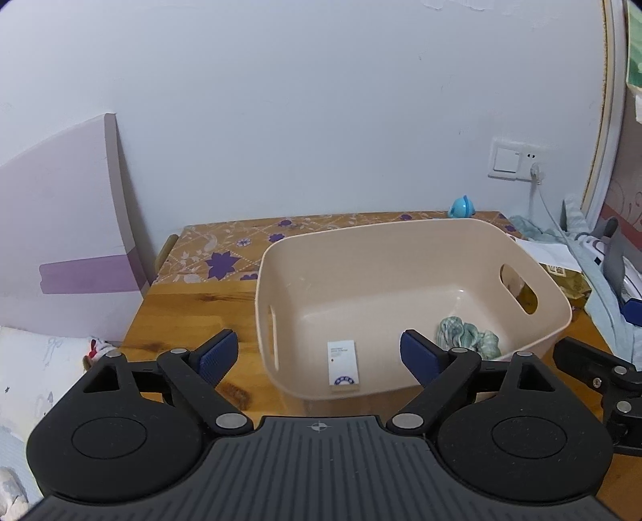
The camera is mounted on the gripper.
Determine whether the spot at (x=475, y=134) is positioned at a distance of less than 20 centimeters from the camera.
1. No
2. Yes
1
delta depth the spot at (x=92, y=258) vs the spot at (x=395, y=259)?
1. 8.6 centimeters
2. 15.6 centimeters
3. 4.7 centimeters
2
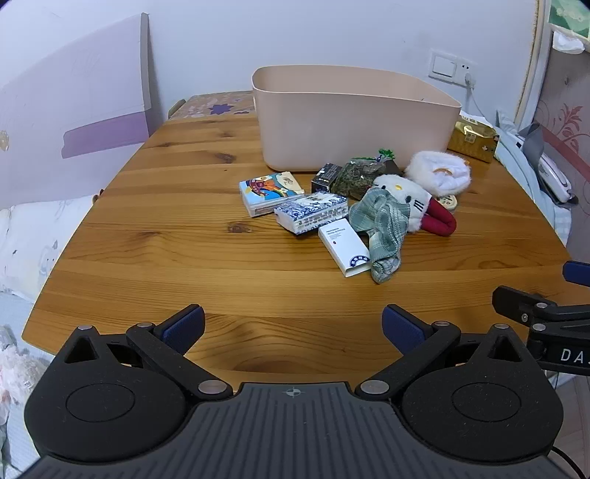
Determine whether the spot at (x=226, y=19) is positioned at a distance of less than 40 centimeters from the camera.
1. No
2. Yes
1
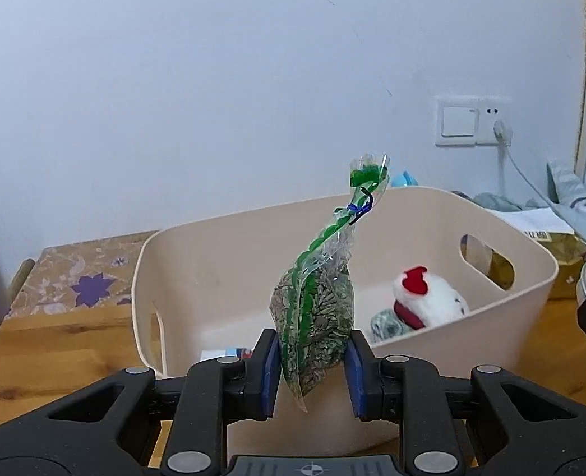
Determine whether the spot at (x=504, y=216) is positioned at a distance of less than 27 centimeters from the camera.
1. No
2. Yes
1
